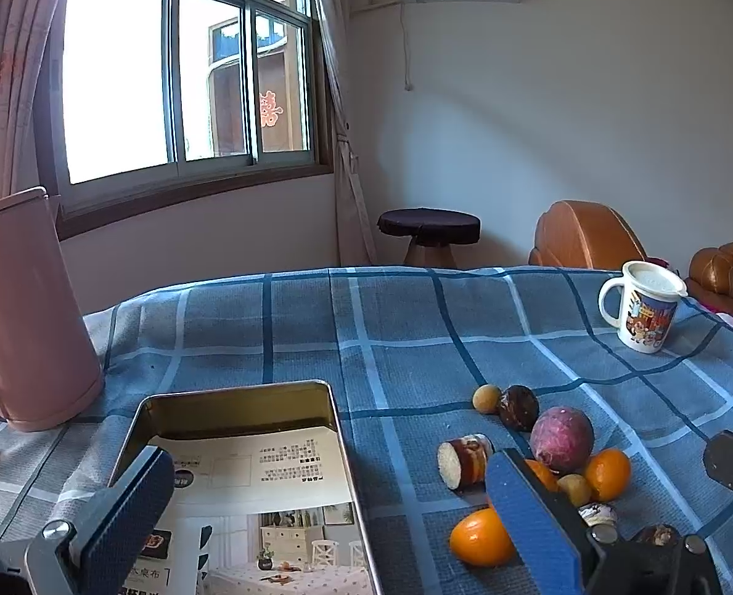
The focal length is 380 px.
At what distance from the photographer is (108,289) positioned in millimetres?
1034

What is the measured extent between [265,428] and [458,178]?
251.7 centimetres

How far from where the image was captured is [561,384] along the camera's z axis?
0.345 m

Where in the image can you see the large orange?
(540,473)

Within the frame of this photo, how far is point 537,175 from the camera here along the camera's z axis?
229.6 cm

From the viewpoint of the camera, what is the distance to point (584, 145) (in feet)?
6.883

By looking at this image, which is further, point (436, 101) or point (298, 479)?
point (436, 101)

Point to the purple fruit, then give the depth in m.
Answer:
(562, 432), 0.230 m

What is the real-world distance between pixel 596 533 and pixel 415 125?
2.725 metres

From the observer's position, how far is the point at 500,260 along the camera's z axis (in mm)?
2596

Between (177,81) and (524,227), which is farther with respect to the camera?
(524,227)

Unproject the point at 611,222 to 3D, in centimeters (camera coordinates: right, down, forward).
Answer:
(98.7, -32.9, 127.7)

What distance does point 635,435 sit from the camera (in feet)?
0.841

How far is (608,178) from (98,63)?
282.7 cm

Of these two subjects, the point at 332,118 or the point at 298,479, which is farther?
the point at 332,118

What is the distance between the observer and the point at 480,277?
1.611 ft

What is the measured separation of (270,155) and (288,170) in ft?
0.430

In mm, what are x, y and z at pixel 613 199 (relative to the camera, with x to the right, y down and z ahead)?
(1702, -714, 2150)

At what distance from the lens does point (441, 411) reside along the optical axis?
1.039 feet
